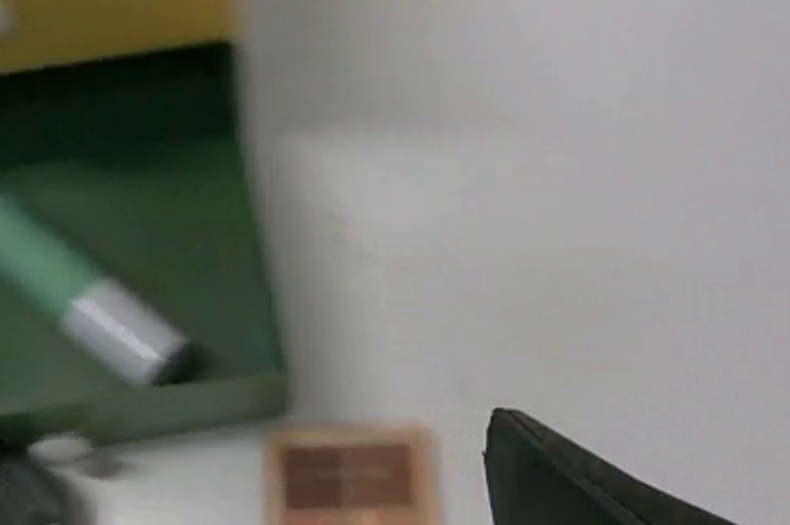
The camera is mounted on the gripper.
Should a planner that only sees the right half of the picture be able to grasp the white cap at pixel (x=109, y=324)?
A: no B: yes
A
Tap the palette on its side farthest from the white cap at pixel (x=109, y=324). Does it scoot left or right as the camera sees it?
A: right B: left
B
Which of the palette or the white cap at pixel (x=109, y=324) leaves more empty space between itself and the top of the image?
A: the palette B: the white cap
A
